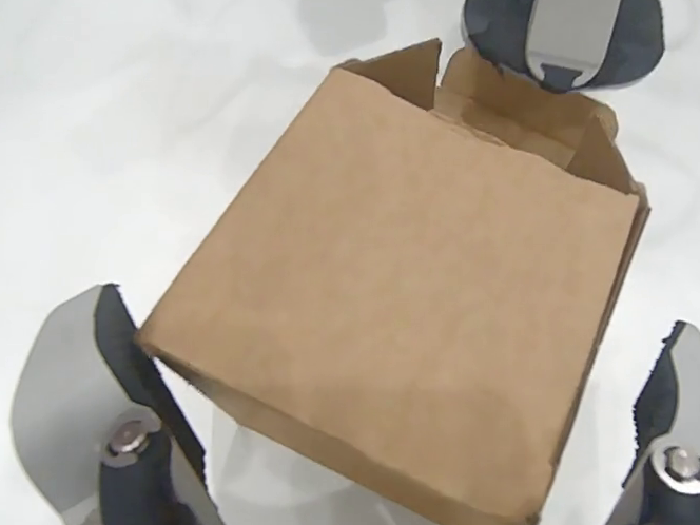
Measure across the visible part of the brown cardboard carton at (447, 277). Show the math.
True size ≈ 7.7 cm
Edge pixels: (248, 180), (595, 350)
Size in pixels = √((595 − 248)² + (350 − 180)²) = 386 px
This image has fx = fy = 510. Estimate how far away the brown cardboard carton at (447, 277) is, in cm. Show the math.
Depth = focal length × true size ÷ size in pixels = 510 × 7.7 ÷ 386 = 10.2 cm
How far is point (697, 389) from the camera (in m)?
0.101
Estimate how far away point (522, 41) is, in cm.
13.9
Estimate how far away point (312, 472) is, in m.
0.158
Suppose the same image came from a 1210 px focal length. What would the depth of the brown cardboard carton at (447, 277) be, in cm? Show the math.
Depth = focal length × true size ÷ size in pixels = 1210 × 7.7 ÷ 386 = 24.1 cm
